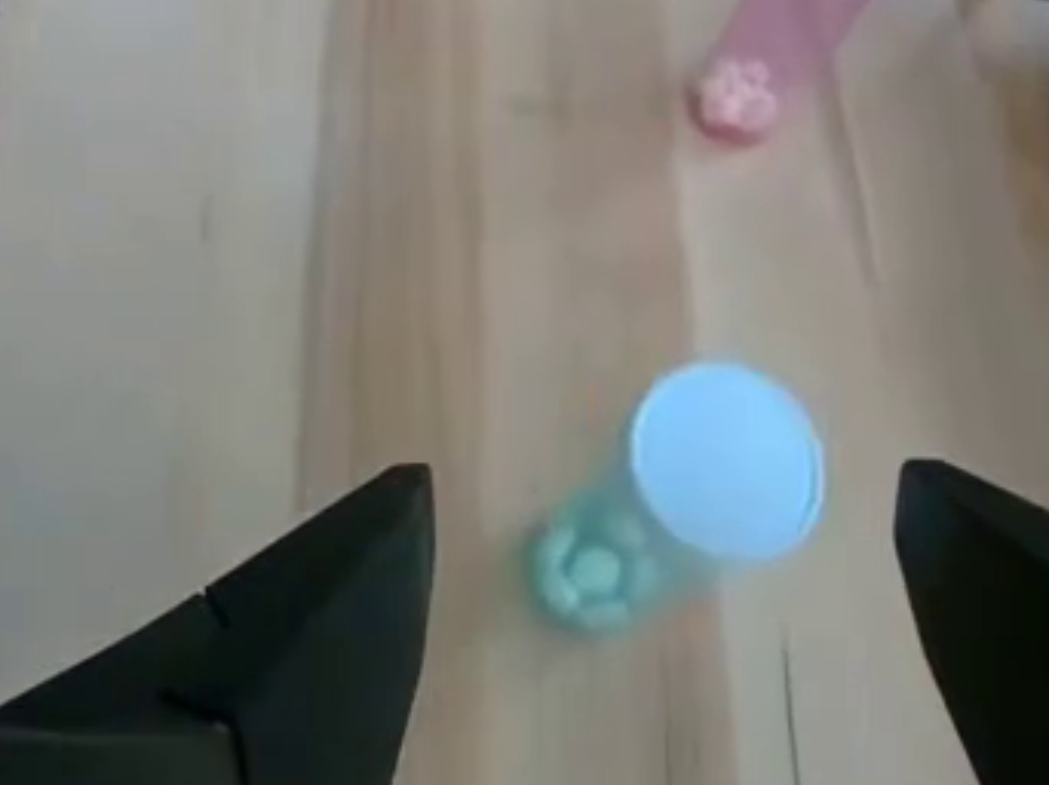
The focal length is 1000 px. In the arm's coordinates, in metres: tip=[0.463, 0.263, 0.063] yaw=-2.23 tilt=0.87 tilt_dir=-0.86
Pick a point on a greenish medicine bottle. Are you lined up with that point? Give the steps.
Greenish medicine bottle: pixel (691, 492)
Where the gripper would land if it went straight down: (667, 538)
Offset right in the picture ≈ 0.002 m
Offset up in the picture ≈ 0.005 m
Picture right, in the arm's axes = (cos(yaw), sin(yaw)) = (cos(-2.23), sin(-2.23)) = (-0.612, -0.790)
Picture up, in the arm's axes = (-sin(yaw), cos(yaw)) = (0.790, -0.612)
Move = offset right × picture right + offset up × picture up = 0.002 × (-0.612, -0.790) + 0.005 × (0.790, -0.612) = (0.003, -0.005) m
Target = tip + move = (0.463, 0.263) + (0.003, -0.005) = (0.466, 0.258) m
Length of the move = √(0.003² + (-0.005)²) = 0.006 m
Lined up (within 0.02 m)? 0.006 < 0.02, so yes
